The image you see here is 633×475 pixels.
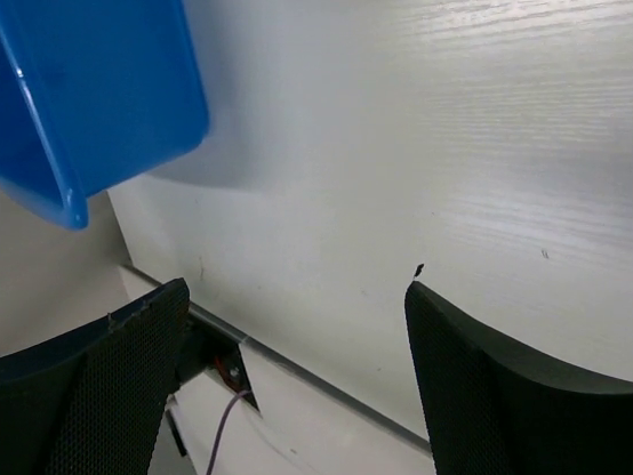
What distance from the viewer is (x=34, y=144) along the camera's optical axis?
579mm

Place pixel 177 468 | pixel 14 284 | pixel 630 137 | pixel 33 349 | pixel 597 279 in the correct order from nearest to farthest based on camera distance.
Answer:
pixel 33 349
pixel 630 137
pixel 597 279
pixel 14 284
pixel 177 468

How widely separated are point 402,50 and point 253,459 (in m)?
0.672

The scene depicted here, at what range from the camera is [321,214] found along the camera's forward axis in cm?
35.2

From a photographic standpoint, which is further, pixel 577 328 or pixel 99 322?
pixel 577 328

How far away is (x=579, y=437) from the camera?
0.053 m

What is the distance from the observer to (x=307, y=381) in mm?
467

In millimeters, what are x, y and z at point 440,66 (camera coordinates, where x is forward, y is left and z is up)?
(233, -65, 89)

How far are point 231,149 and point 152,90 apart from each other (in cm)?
8.3

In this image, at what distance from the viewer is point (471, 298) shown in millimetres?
279

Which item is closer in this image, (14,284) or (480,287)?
(480,287)

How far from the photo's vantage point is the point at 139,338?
110 mm

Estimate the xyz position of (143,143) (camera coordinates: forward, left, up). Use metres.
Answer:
(0.360, 0.141, 0.077)

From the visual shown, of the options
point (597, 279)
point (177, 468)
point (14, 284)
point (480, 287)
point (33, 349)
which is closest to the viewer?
point (33, 349)

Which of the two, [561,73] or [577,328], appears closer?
[561,73]

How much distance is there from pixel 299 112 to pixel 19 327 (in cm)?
68.1

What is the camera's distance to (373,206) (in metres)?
0.308

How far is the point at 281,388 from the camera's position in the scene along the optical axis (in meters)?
0.518

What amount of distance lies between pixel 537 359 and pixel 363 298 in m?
0.273

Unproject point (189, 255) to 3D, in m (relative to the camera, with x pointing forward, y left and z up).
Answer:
(0.586, 0.167, -0.023)

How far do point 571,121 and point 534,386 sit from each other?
174 millimetres

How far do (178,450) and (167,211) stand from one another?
0.814 m

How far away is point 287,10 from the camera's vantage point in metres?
0.293
